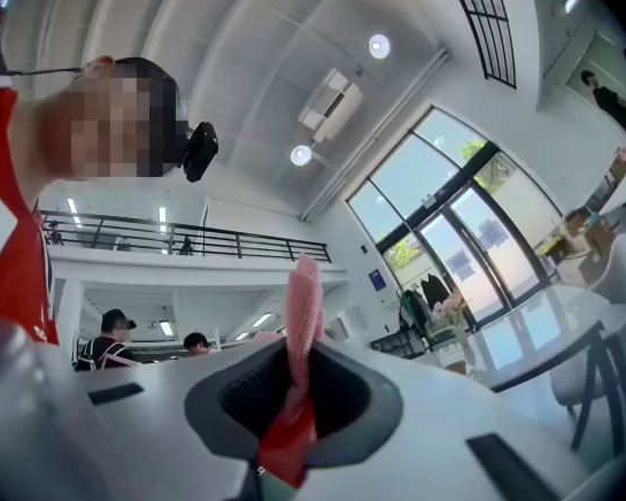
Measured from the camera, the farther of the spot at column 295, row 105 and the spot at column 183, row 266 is the spot at column 295, row 105.
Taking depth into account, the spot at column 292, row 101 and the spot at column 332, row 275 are 15.0 ft apart.
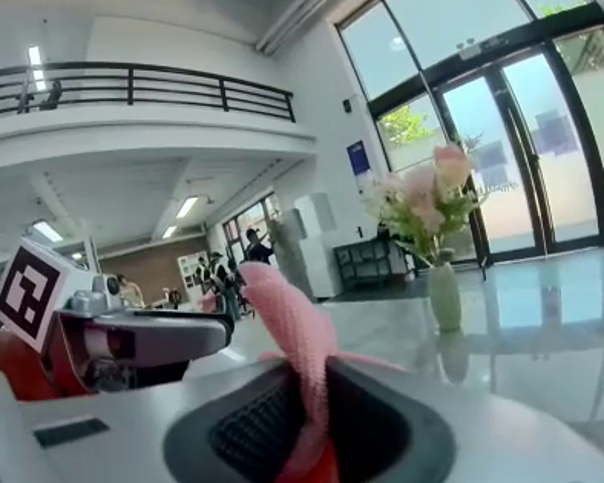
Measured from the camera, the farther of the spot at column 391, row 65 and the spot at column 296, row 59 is the spot at column 296, row 59.
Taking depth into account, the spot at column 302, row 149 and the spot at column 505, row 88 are 9.7 ft apart.
